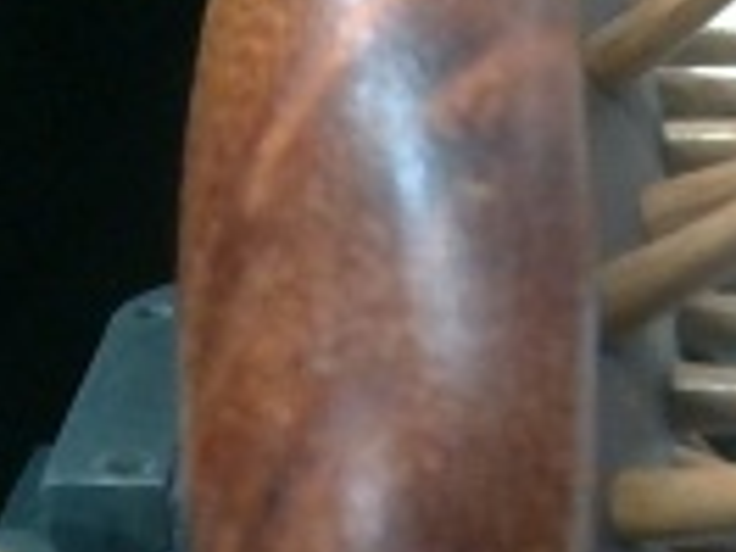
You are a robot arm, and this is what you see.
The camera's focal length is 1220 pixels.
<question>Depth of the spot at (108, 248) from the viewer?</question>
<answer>The camera sees the spot at (108, 248) at a depth of 131.5 centimeters.</answer>
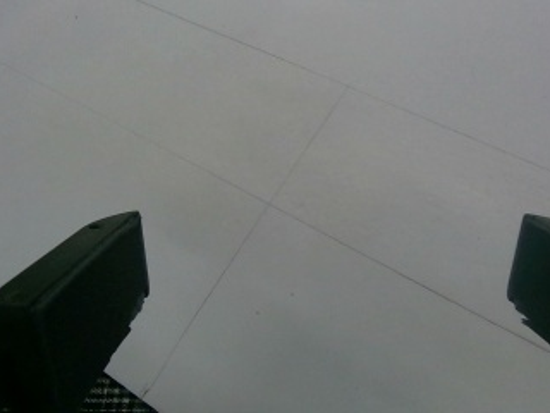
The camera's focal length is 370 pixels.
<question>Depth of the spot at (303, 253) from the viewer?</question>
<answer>The camera sees the spot at (303, 253) at a depth of 19.1 centimeters.</answer>
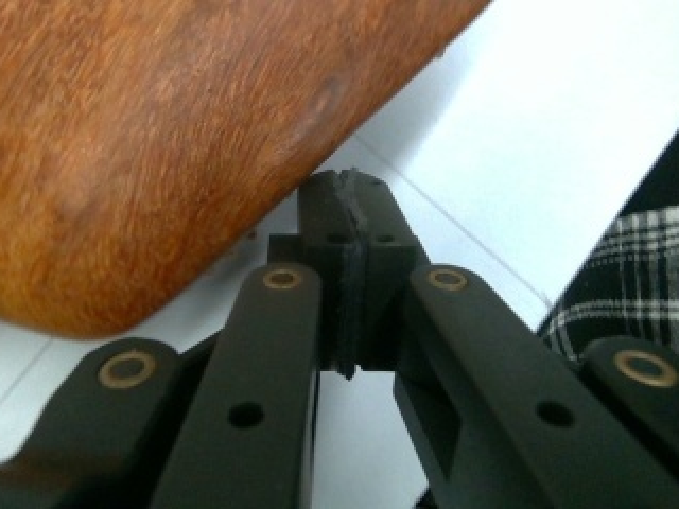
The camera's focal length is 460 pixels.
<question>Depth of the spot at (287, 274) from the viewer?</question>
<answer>The camera sees the spot at (287, 274) at a depth of 8.2 centimeters.</answer>
